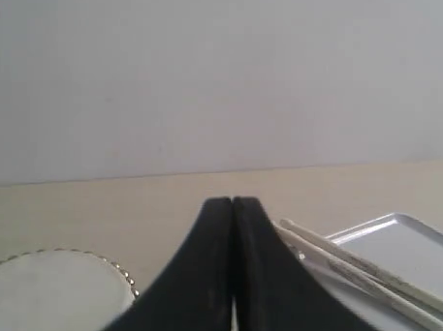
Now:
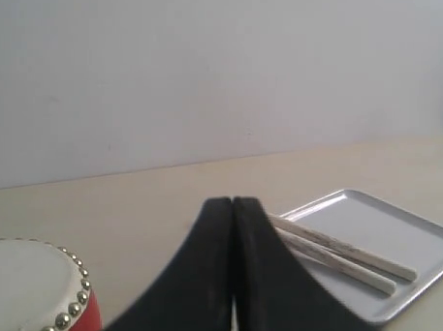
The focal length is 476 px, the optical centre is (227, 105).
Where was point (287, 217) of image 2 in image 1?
[333, 239]
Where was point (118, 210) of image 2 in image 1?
[165, 215]
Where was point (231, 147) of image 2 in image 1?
[279, 158]
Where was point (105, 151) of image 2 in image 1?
[155, 153]
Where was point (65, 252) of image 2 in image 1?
[118, 268]
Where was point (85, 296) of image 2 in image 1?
hidden
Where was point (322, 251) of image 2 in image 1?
[369, 281]
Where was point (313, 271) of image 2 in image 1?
[359, 302]
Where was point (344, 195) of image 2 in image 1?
[395, 220]
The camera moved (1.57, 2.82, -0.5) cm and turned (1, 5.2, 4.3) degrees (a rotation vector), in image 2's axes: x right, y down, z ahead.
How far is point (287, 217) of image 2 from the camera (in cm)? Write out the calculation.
In image 1: (333, 239)
Lens distortion: small
Corrected for the turn = (333, 239) rotated by (-1, -5.2, -4.3) degrees = (299, 239)
Shift in y = 239 - 217 = 22 px
Pixels from centre = 239 - 105 = 134 px
Depth = (focal length * move down - pixels from centre * move ahead) / shift = (476 * 2.82 - 134 * (-0.5)) / 22 = (1342.32 - (-67)) / 22 = 1409.32 / 22 = 64.1 cm
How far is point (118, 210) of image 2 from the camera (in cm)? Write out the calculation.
In image 1: (165, 215)
Lens distortion: small
Corrected for the turn = (165, 215) rotated by (-1, -5.2, -4.3) degrees = (129, 232)
Shift in y = 232 - 210 = 22 px
Pixels from centre = 232 - 105 = 127 px
Depth = (focal length * move down - pixels from centre * move ahead) / shift = (476 * 2.82 - 127 * (-0.5)) / 22 = (1342.32 - (-63.5)) / 22 = 1405.82 / 22 = 63.9 cm
